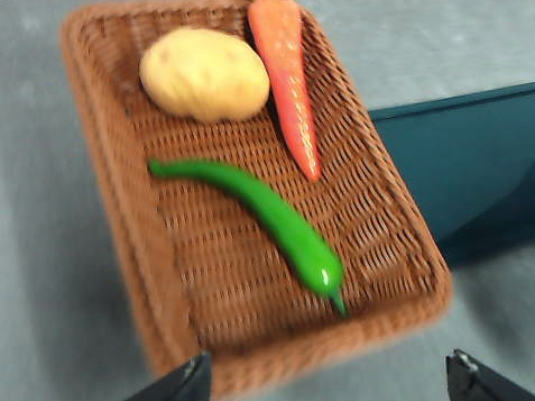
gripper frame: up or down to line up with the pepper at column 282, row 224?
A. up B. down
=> B.
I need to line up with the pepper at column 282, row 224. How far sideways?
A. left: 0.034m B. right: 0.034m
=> A.
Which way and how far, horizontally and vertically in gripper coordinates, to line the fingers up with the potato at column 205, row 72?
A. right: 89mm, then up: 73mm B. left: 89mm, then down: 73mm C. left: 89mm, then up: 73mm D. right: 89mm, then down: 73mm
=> C.
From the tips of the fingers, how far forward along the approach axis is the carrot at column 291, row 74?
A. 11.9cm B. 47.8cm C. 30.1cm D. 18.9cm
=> C.
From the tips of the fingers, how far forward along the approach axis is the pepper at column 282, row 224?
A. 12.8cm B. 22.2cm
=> B.
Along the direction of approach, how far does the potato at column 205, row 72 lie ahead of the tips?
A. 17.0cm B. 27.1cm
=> B.
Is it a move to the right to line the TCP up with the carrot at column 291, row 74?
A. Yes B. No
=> B.
